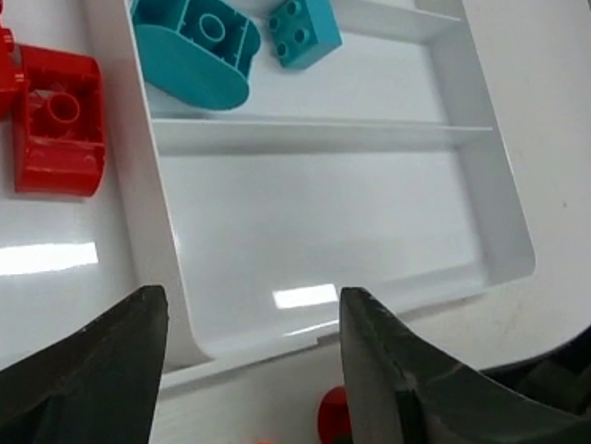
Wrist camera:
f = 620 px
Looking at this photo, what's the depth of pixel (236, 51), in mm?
277 mm or so.
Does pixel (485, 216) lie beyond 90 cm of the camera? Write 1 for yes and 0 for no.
0
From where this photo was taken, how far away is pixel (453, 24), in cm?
About 43.1 cm from the camera.
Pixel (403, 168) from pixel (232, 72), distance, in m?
Roughly 0.160 m in a straight line.
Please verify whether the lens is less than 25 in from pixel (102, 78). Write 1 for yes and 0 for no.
1
